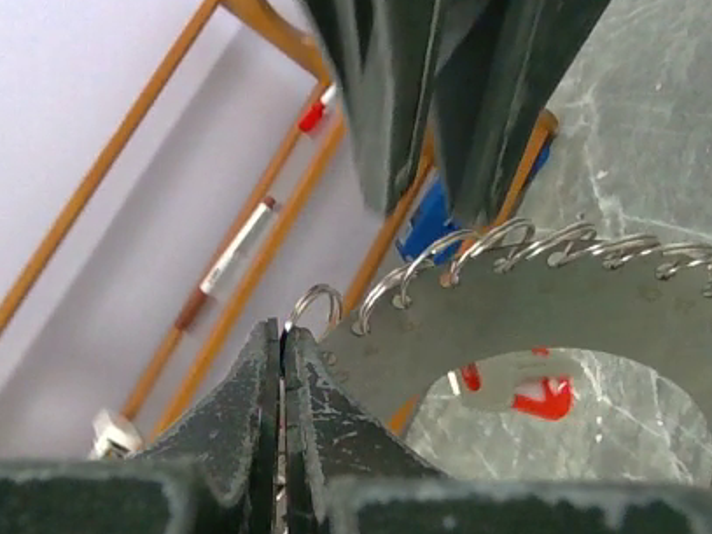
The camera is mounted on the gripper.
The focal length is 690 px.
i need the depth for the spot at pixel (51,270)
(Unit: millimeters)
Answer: 592 mm.
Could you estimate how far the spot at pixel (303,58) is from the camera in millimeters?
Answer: 665 mm.
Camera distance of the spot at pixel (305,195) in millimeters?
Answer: 527 mm.
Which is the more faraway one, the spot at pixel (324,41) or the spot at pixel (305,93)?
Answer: The spot at pixel (305,93).
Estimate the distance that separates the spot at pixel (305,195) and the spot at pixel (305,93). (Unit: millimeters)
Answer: 212 mm.
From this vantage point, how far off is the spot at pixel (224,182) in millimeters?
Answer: 662 mm.
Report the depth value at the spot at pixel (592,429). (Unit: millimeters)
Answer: 390 mm.
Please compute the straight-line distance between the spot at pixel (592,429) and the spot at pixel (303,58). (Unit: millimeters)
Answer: 440 mm.
